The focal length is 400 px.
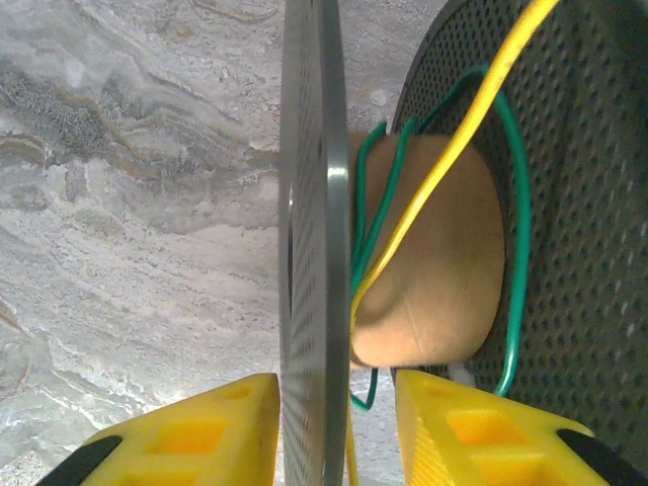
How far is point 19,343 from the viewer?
234 millimetres

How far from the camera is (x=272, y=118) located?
9.53 inches

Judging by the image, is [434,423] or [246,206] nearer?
[434,423]

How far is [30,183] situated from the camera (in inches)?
8.89

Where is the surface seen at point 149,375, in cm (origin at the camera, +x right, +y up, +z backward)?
(-11.3, -8.3, -24.8)

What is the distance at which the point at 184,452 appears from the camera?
7.2 cm

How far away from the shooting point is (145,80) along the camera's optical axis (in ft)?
0.751

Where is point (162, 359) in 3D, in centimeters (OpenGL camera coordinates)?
(-10.5, -7.3, -24.8)

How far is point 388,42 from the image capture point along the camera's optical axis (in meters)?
0.247

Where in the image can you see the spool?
(435, 254)

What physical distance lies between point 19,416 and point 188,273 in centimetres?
13.3

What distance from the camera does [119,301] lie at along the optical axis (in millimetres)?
240

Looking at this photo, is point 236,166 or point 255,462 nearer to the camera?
point 255,462

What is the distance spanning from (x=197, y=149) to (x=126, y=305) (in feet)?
0.343

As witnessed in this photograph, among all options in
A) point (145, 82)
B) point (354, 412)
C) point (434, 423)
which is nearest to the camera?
point (434, 423)

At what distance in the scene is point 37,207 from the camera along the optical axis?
22.8cm

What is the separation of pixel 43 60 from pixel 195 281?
0.151 meters

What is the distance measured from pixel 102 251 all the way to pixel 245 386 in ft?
0.641
